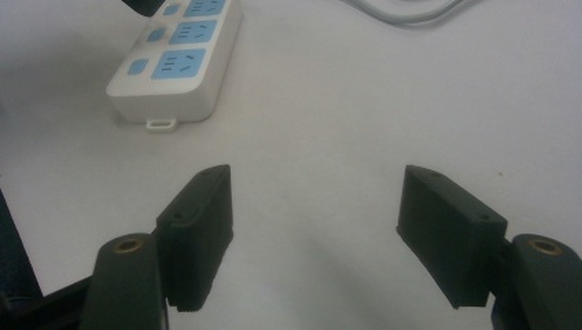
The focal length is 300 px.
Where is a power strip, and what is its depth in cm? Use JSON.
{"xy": [166, 80], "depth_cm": 20.0}
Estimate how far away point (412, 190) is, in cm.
9.1
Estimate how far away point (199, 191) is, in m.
0.083
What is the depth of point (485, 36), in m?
0.239
